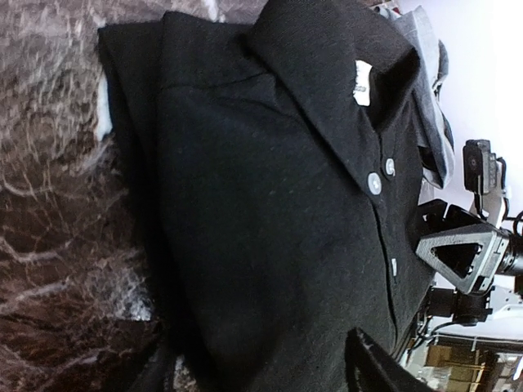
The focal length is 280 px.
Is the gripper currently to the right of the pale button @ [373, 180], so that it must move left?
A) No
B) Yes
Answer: A) No
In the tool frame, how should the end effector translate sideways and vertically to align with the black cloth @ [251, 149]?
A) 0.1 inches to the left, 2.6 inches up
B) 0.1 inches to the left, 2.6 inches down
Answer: A) 0.1 inches to the left, 2.6 inches up
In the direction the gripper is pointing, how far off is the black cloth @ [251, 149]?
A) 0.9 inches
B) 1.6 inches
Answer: A) 0.9 inches
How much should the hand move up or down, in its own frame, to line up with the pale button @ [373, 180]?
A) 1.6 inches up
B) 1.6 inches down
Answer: A) 1.6 inches up
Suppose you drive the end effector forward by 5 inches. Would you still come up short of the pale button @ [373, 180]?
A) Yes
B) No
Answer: B) No
